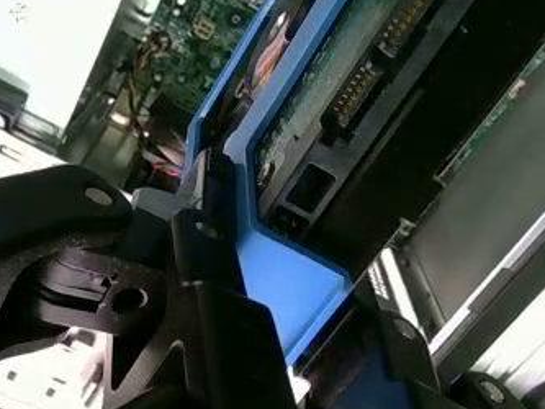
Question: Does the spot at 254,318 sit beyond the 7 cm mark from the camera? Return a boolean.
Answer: True

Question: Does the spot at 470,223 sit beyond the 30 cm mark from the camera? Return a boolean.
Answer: True

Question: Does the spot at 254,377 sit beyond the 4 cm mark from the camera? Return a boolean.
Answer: True

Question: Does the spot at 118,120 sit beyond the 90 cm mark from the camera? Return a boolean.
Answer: False

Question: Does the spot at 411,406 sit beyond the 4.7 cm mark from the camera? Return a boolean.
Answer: True

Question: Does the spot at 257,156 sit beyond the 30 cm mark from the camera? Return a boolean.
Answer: False

